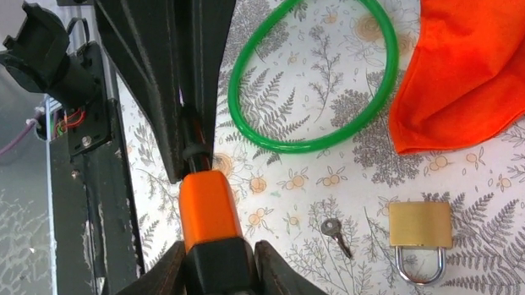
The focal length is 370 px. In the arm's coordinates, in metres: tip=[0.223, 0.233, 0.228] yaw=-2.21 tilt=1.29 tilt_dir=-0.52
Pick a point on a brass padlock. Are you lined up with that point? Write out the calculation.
Brass padlock: pixel (419, 219)
Spot straight below the gripper: (222, 247)
Gap right in the image ≈ 0.097 m
Gap up in the image ≈ 0.064 m
Image right, in the arm's axes = (cos(yaw), sin(yaw)) = (cos(-2.21), sin(-2.21)) = (-0.597, -0.803)
Image up, in the arm's axes = (-sin(yaw), cos(yaw)) = (0.803, -0.597)
Move = gap right · image right + gap up · image up = 0.097 · (-0.597, -0.803) + 0.064 · (0.803, -0.597) = (-0.007, -0.116) m
Target = tip + move = (0.223, 0.233) + (-0.007, -0.116) = (0.216, 0.117) m
Distance to move = √((-0.007)² + (-0.116)²) = 0.116 m
Lined up (within 0.02 m)? 0.116 ≥ 0.02, so no
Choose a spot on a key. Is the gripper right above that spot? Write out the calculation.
Key: pixel (332, 224)
Spot straight below the gripper: (222, 247)
Gap right in the image ≈ 0.024 m
Gap up in the image ≈ 0.075 m
Image right, in the arm's axes = (cos(yaw), sin(yaw)) = (cos(-2.21), sin(-2.21)) = (-0.597, -0.803)
Image up, in the arm's axes = (-sin(yaw), cos(yaw)) = (0.803, -0.597)
Move = gap right · image right + gap up · image up = 0.024 · (-0.597, -0.803) + 0.075 · (0.803, -0.597) = (0.046, -0.064) m
Target = tip + move = (0.223, 0.233) + (0.046, -0.064) = (0.269, 0.169) m
Distance to move = √(0.046² + (-0.064)²) = 0.079 m
Lined up (within 0.02 m)? 0.079 ≥ 0.02, so no
